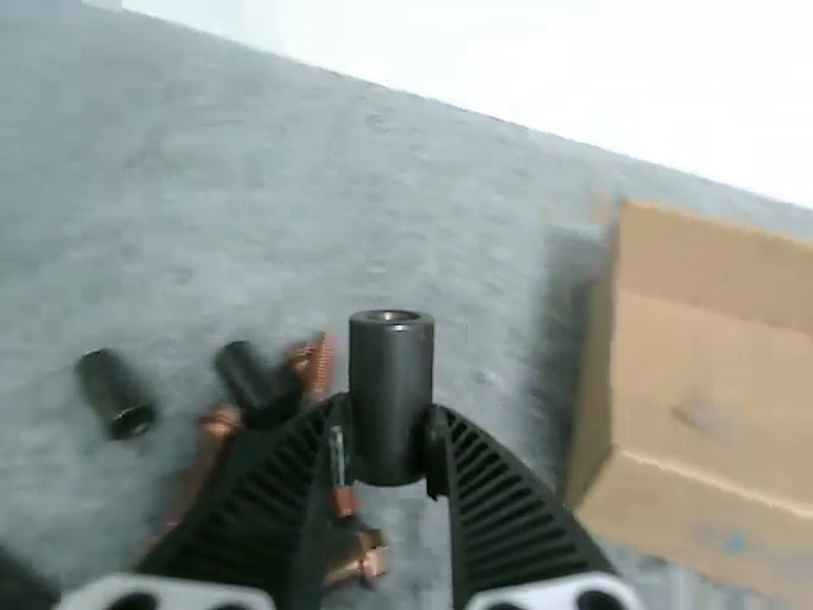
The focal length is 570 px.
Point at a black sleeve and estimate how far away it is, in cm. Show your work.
Location: (389, 389)
Edges: (389, 486), (391, 310)
Size in pixels = √((391 - 389)² + (486 - 310)²) = 176 px
Real size ≈ 3.9 cm
Distance = focal length × real size / size in pixels = 570 × 3.9 / 176 = 12.6 cm
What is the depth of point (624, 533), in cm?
19.4
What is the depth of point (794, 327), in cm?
29.1
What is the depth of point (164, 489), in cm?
20.0
